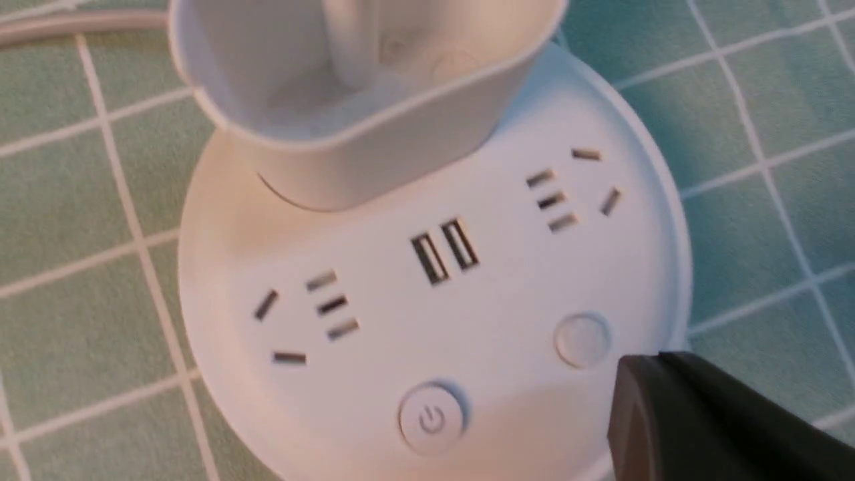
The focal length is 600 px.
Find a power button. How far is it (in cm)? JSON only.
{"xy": [431, 418], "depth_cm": 14.6}
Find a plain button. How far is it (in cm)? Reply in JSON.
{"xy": [584, 341], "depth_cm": 15.3}
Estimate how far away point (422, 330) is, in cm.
15.0
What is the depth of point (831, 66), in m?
0.207
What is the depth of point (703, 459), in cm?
8.8
